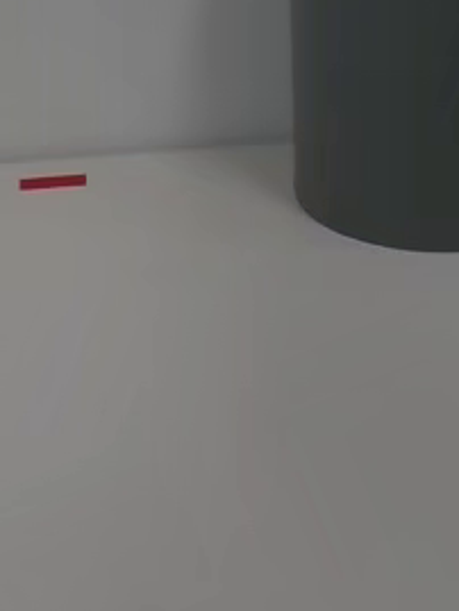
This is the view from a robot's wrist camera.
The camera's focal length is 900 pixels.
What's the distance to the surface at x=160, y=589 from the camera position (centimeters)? 30.4 cm
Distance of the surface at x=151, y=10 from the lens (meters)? 0.617 m
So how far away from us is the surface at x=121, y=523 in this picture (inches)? 13.0 in
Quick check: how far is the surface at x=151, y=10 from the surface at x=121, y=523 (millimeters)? 396 mm
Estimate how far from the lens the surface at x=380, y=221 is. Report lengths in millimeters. 529 mm
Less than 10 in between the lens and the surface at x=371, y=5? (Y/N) N
